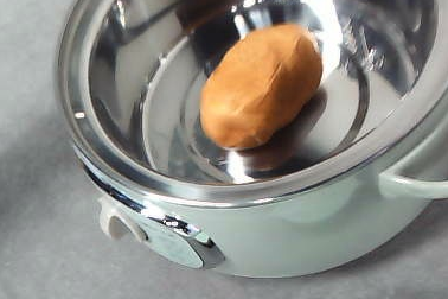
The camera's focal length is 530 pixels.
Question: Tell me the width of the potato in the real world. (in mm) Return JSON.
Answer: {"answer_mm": 60}

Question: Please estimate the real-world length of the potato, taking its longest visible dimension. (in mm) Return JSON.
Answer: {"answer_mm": 91}

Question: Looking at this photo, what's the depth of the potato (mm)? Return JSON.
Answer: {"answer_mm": 325}

